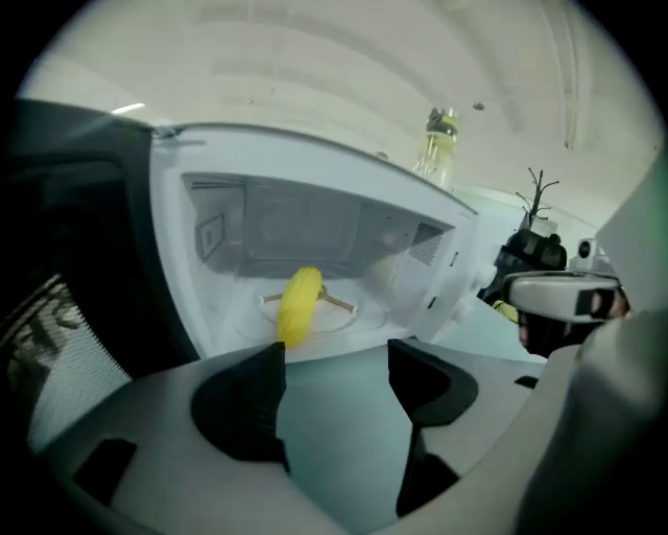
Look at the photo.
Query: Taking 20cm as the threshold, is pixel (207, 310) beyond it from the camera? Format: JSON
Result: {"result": false}
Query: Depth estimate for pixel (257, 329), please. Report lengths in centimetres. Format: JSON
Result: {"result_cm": 19.9}
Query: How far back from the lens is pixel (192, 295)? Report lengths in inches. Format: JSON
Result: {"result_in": 4.2}
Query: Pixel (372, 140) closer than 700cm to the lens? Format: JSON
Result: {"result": true}
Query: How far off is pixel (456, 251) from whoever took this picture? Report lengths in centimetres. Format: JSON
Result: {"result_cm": 18.7}
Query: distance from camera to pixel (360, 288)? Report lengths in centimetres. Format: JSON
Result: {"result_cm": 34.8}
